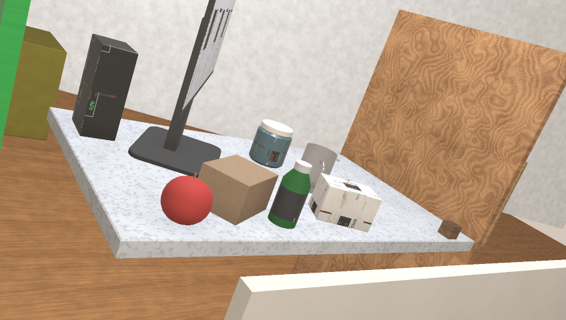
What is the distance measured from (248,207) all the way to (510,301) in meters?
0.416

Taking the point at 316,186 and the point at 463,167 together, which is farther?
the point at 463,167

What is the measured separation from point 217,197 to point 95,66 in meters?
0.346

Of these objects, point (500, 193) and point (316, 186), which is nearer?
point (316, 186)

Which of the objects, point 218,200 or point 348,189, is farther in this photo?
point 348,189

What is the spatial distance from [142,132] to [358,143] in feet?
2.298

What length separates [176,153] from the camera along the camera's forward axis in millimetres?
972

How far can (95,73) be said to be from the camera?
86.9 centimetres

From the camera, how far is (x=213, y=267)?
2.015 m

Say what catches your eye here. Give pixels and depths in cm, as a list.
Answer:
- bottle [291,196]: 81.9 cm
- box [104,87]: 88.7 cm
- monitor [188,147]: 103.1 cm

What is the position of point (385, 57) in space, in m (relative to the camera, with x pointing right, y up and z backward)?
(0.309, 0.309, -1.446)

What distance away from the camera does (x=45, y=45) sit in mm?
2453

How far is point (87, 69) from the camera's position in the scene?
36.09 inches

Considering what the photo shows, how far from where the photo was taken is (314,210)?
3.115ft

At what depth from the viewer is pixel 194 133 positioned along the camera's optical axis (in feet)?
3.895

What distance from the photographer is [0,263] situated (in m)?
1.575

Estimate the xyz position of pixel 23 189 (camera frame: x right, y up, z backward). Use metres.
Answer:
(-1.114, -0.128, -2.060)

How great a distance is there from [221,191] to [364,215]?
316 mm
